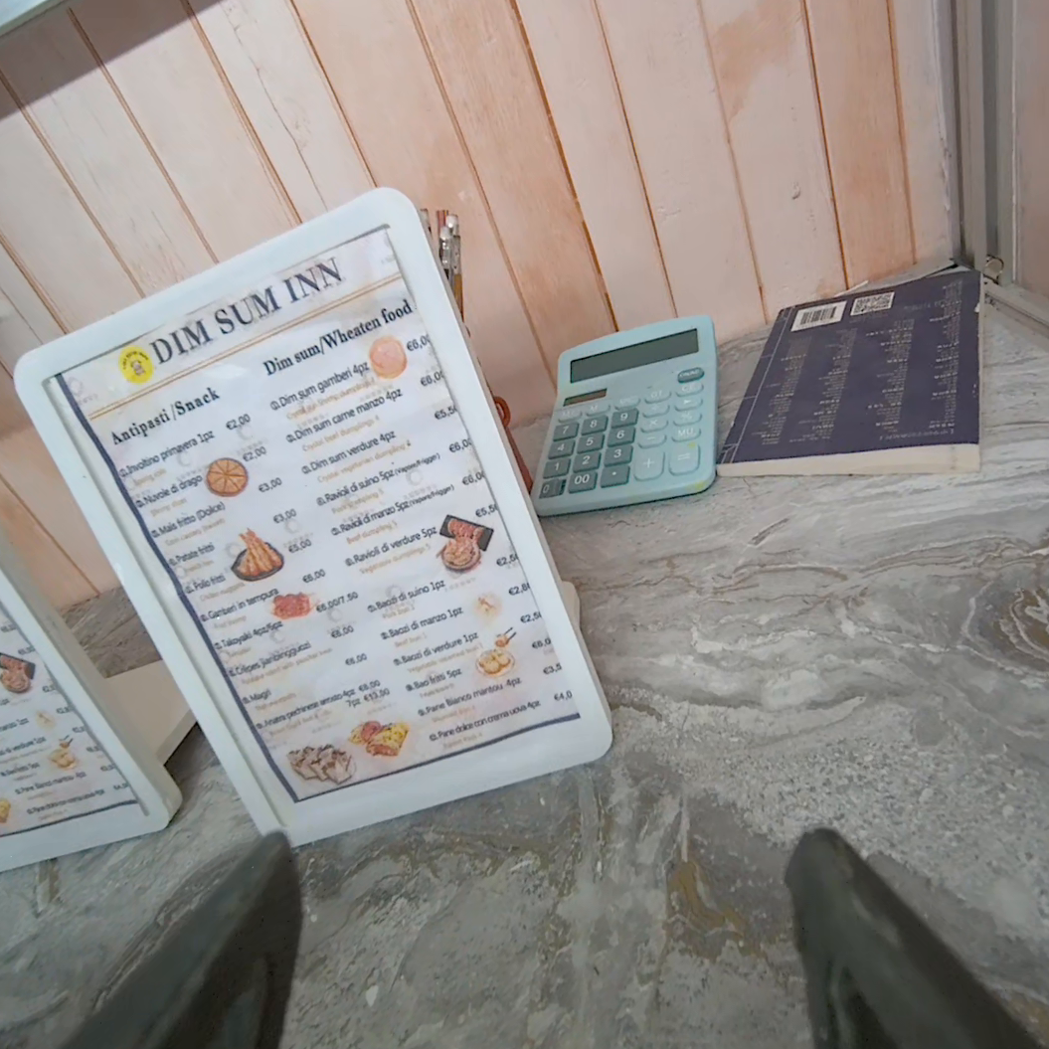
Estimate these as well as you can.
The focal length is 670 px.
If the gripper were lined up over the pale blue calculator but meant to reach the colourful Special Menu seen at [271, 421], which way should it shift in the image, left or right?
left
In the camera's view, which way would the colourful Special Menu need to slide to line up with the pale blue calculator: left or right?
right
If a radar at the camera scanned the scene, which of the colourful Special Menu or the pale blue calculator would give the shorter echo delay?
the colourful Special Menu
